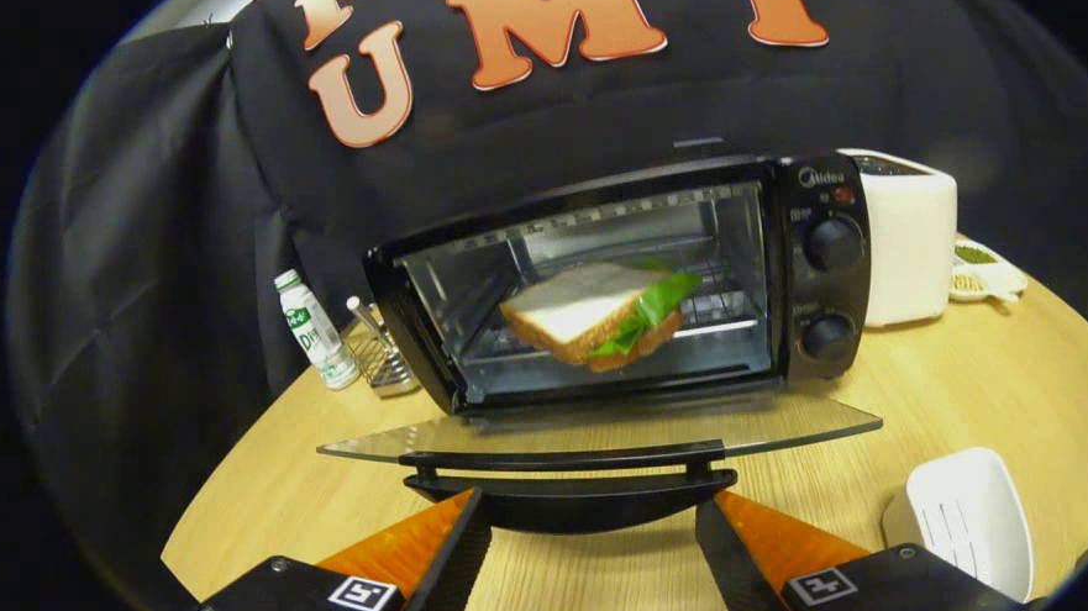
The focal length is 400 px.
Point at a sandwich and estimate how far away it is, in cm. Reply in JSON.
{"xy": [598, 316], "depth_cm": 25.2}
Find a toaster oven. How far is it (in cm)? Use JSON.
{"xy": [751, 220], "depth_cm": 22.9}
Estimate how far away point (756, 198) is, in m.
0.207
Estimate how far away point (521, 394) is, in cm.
32.1
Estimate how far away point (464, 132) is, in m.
0.616
